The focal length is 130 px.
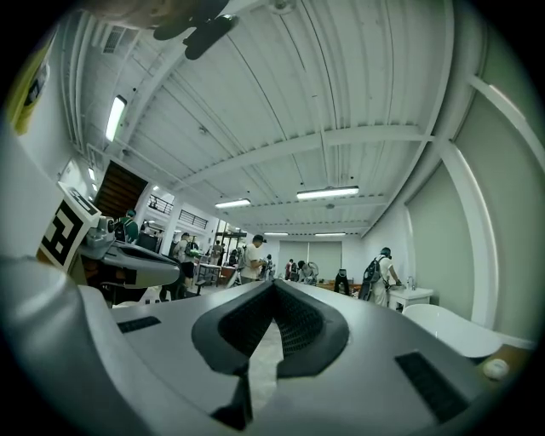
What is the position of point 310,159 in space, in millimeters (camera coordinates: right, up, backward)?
(639, 974, -2047)

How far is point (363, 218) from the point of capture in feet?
12.803

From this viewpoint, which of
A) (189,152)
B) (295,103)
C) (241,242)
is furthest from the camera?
(241,242)

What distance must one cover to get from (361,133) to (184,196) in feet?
14.477

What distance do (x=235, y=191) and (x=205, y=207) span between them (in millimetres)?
1518

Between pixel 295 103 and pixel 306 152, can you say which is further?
pixel 306 152

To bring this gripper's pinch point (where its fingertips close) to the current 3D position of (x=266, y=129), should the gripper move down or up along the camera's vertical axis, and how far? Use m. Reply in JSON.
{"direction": "up", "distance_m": 1.288}

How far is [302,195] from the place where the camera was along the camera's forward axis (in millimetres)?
2499

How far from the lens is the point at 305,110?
1.286 m

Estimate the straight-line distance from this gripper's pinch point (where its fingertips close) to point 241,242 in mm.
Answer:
4793

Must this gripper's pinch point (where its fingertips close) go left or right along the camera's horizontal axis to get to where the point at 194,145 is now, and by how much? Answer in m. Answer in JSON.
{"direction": "left", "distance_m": 1.394}

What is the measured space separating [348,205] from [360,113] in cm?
217.3

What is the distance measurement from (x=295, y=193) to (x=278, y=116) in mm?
1921

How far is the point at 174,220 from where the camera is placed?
123.84 inches

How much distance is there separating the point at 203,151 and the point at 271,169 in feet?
4.395

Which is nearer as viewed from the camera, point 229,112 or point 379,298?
point 229,112

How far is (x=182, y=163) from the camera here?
7.804 feet

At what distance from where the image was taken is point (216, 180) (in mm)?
2926

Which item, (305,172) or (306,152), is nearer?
(306,152)

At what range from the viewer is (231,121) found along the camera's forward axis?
1.510 m

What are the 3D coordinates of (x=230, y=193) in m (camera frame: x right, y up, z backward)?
(-1.195, 0.636, -3.455)

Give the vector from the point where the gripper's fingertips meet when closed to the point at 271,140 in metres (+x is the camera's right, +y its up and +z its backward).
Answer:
(-0.022, 1.217, -1.678)

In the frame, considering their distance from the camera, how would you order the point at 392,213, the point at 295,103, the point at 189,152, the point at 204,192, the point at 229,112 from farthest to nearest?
1. the point at 204,192
2. the point at 392,213
3. the point at 189,152
4. the point at 229,112
5. the point at 295,103

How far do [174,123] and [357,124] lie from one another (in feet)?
8.710

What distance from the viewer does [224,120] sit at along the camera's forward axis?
4.900ft

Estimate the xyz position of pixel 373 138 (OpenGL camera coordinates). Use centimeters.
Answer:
(125.8, 98.1, -121.7)

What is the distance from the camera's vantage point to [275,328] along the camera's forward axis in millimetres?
1853
